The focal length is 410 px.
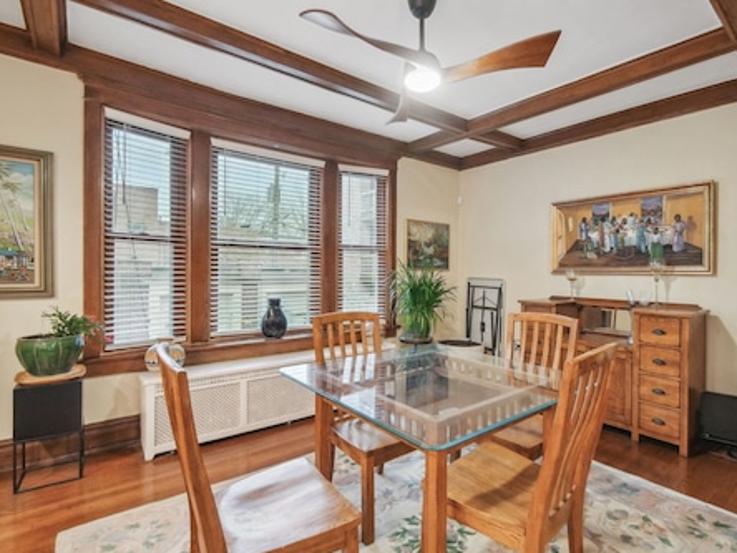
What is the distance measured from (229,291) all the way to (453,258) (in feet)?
8.55

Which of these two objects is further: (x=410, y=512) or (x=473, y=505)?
(x=410, y=512)

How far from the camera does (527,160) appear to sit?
4.23m

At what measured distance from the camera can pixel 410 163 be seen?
4.65m

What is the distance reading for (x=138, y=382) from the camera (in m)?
3.28

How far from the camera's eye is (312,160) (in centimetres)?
408

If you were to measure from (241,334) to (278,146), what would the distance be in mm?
1720

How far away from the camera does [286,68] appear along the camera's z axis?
2.78 meters

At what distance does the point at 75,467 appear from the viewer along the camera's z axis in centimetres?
295

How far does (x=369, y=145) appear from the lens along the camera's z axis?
428 cm

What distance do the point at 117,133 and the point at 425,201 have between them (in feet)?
9.75

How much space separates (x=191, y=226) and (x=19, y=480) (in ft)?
6.26

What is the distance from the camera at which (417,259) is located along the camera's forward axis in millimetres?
4729

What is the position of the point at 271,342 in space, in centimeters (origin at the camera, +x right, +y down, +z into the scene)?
(-83, 58, 380)

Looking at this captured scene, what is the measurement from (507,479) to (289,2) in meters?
2.57

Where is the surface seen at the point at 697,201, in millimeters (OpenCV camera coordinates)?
(2589, -587, 2961)

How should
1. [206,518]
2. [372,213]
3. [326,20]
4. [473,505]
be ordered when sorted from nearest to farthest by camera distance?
1. [206,518]
2. [473,505]
3. [326,20]
4. [372,213]

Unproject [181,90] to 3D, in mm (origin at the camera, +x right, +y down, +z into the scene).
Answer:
(-1403, -1431, 3284)

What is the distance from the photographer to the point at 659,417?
2855mm

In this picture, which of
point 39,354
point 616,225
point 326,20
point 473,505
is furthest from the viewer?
point 616,225

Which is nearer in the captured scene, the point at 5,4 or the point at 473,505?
the point at 473,505

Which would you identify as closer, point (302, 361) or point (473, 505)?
point (473, 505)

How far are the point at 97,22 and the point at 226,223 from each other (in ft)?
5.23
